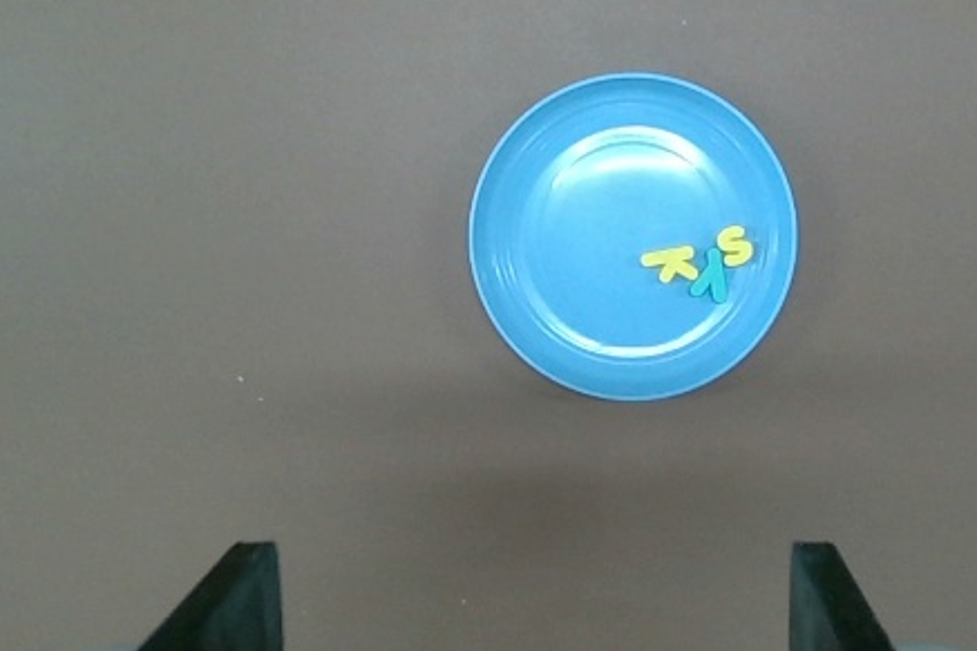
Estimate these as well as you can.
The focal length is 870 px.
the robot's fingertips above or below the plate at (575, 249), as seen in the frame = below
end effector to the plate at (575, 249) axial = 0.380 m
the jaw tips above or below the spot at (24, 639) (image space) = above
